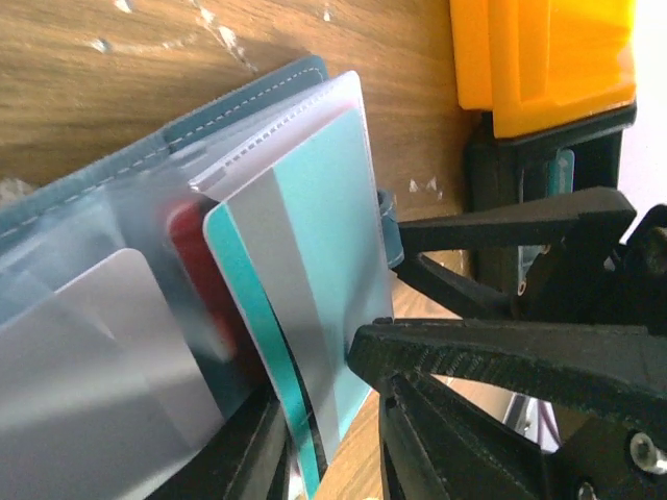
Query: Estimate the camera's range to the point at (612, 297).
Result: Estimated at 13.2 cm.
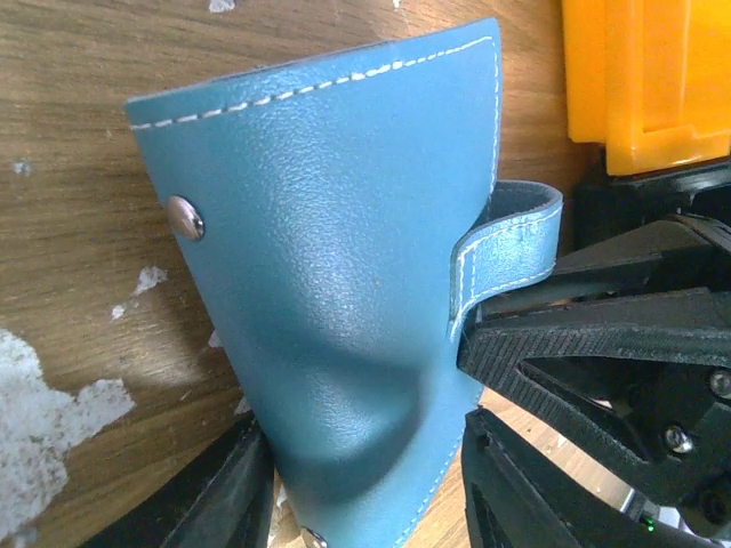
Query: Estimate the camera's range to the point at (423, 525).
Result: Estimated at 15.0 cm.
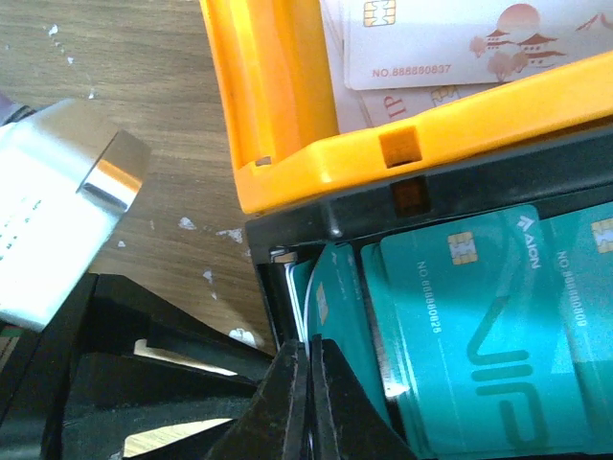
Query: Estimate the camera's range to the point at (487, 270).
Result: Estimated at 11.6 cm.
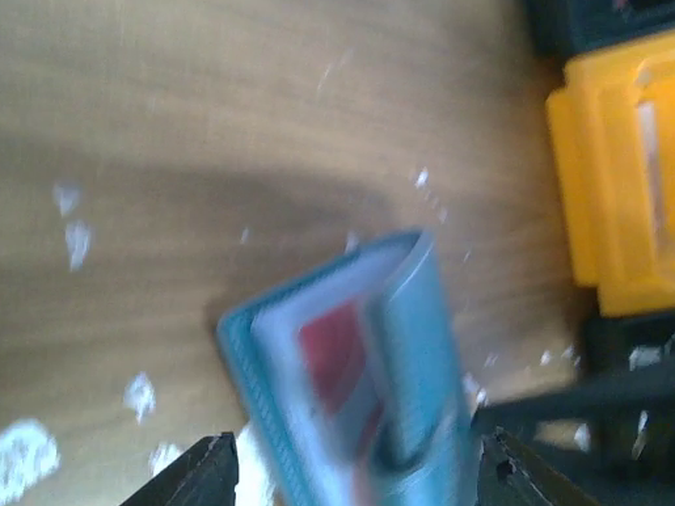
Query: Estimate the camera's range to the point at (74, 455).
Result: Estimated at 11.5 cm.
